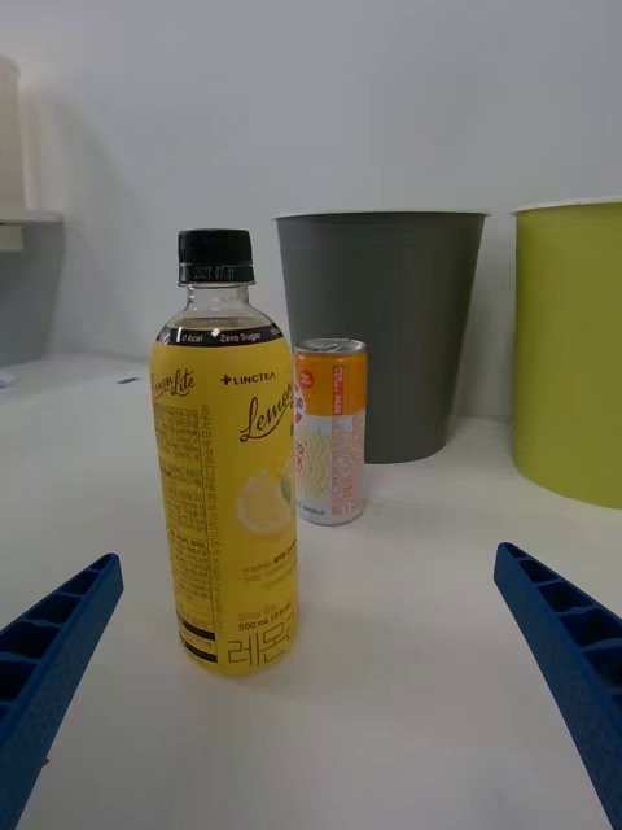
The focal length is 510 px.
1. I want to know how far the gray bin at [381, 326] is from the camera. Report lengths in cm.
44.3
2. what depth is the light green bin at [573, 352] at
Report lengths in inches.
15.3
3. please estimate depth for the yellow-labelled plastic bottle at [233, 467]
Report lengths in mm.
212
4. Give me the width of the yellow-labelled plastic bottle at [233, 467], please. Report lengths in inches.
2.3
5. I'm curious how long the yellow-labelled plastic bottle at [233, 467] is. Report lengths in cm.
20.6
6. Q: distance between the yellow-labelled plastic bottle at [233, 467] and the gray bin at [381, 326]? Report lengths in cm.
26.8
